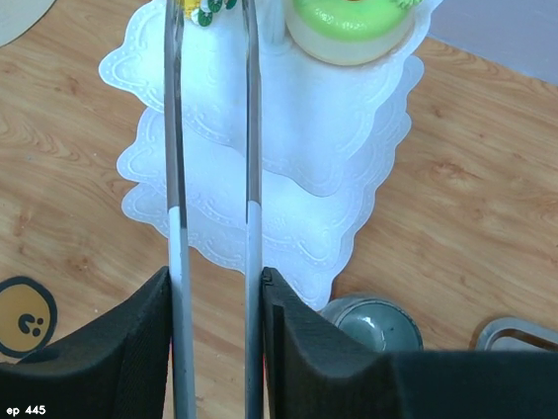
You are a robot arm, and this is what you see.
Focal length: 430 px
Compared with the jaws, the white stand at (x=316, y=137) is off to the right.
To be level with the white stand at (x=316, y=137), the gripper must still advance 0.101 meters.
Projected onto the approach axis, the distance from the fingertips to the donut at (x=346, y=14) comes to 0.138 meters.
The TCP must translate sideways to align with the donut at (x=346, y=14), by 0.061 meters right.
